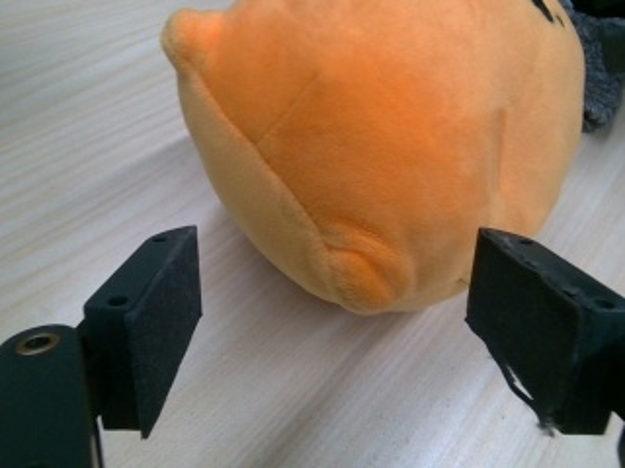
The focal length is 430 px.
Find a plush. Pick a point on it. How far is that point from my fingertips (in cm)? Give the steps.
Where the fingertips would meet: at (335, 262), depth ≈ 11.4 cm
Plush: at (383, 112), depth ≈ 11.2 cm
Forward = object depth − fingertip depth = 11.2 − 11.4 = -0.2 cm
Right of the fingertips ≈ 1.3 cm
Down from the fingertips ≈ -4.0 cm
Straight-line distance = √(forward² + right² + down²) = √((-0.2)² + 1.3² + (-4.0)²) = 4.2 cm
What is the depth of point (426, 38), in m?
0.12
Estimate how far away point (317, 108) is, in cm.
11.2
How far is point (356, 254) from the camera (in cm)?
11.7
